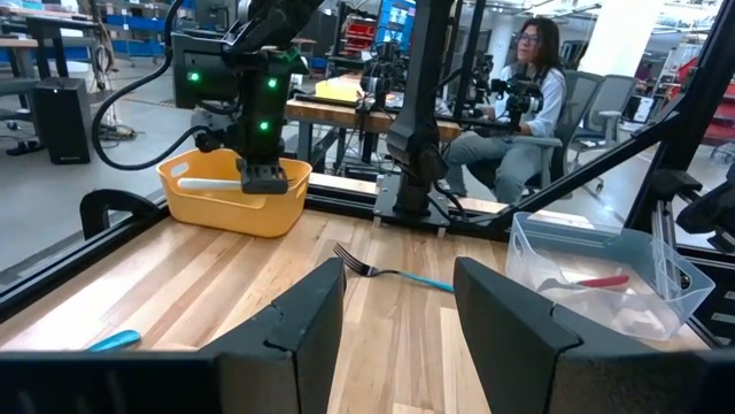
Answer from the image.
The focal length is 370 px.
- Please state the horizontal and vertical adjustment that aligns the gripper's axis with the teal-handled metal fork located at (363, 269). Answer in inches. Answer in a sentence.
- Aligning the claw with the teal-handled metal fork located at (363, 269) in the gripper's own frame takes 0.8 in to the left and 7.3 in down.
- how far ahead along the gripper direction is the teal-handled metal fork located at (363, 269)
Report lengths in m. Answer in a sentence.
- Along where the gripper points, the separation between its tips and the teal-handled metal fork located at (363, 269) is 0.338 m.
